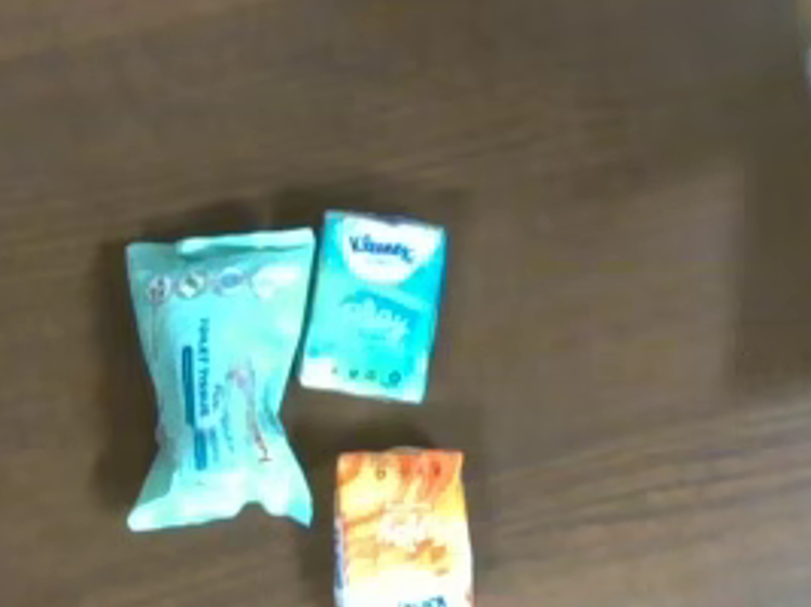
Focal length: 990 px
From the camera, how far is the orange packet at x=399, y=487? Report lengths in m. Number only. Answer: 0.406
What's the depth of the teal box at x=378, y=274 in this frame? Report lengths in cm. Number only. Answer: 41.1
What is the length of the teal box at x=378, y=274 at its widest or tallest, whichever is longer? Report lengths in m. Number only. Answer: 0.074
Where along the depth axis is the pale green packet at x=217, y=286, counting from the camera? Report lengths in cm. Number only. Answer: 39.5
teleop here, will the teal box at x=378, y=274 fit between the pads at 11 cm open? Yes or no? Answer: yes
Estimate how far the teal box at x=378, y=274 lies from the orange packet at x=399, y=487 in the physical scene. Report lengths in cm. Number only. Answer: 8.9
